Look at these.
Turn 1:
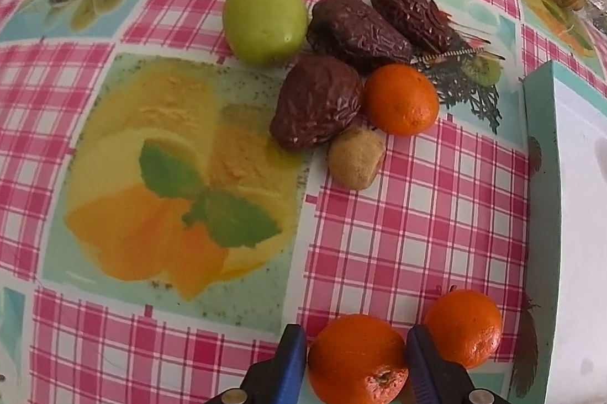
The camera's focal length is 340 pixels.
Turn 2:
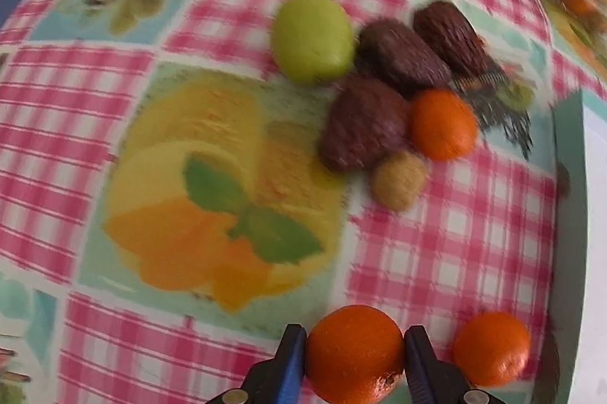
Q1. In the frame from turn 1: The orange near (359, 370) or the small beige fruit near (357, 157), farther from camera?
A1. The small beige fruit.

